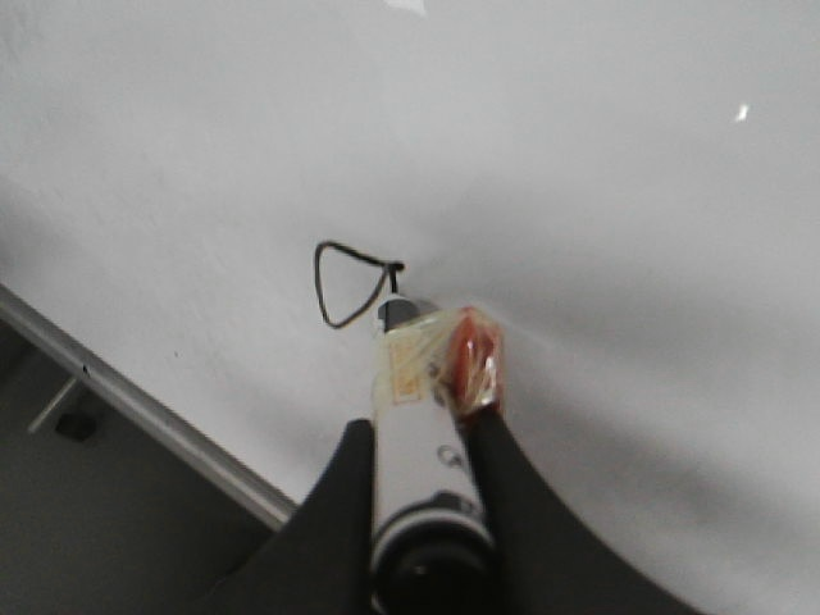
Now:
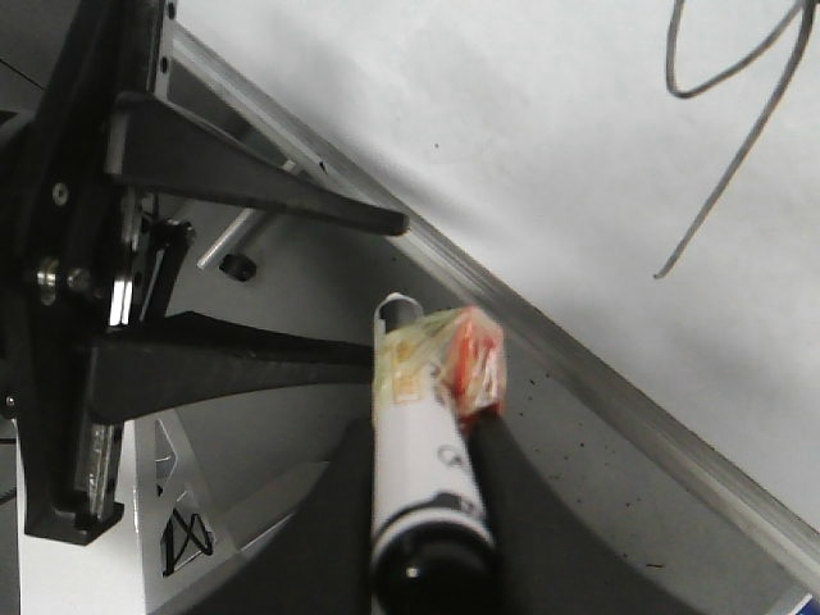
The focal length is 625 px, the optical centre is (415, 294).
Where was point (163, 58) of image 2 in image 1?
out of view
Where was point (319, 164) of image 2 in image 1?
[83, 368]
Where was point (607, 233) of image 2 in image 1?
[313, 426]
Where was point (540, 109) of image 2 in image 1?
[245, 330]
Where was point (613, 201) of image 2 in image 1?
[311, 401]
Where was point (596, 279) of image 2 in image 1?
[314, 464]
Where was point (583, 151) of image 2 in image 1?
[282, 363]
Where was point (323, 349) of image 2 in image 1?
moved
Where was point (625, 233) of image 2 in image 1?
[325, 426]
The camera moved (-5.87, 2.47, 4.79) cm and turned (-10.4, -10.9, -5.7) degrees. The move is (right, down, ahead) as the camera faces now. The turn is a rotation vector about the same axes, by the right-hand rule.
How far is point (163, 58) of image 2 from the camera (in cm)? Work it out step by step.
Same point in image 1: out of view, so can't triangulate
Depth ≈ 18.1 cm
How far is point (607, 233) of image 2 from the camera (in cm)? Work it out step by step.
Same point in image 1: (313, 426)
Lens distortion: small
Without the rotation = (313, 426) rotated by (10.4, 10.9, 5.7) degrees = (427, 305)
Parallax in x = 427 - 607 = -180 px
Pixels from centre = 427 - 415 = 12 px
Depth = (focal length · move right - pixels from centre · move ahead) / parallax = (625 · (-5.87) - 12 · 4.79) / (-180) = (-3668.75 - 57.48) / (-180) = -3726.23 / (-180) = 20.7 cm
